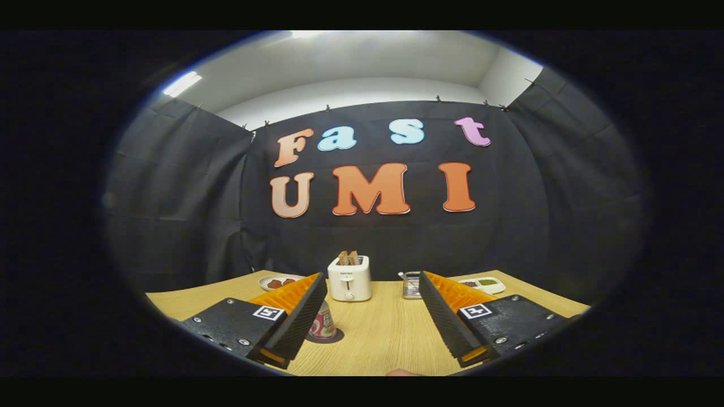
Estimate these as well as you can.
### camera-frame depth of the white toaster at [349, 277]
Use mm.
about 520 millimetres

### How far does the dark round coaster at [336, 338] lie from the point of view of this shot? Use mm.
about 312 millimetres

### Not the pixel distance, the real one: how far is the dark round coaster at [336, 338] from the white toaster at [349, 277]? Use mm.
about 230 millimetres

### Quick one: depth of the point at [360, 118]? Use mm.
about 943 millimetres

